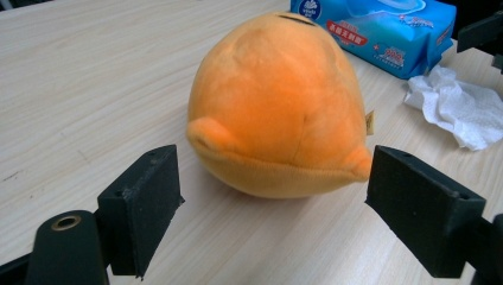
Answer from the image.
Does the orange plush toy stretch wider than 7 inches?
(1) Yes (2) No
2
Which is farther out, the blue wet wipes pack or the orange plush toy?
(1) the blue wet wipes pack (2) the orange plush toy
1
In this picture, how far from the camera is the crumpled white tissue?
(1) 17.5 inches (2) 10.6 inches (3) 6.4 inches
2
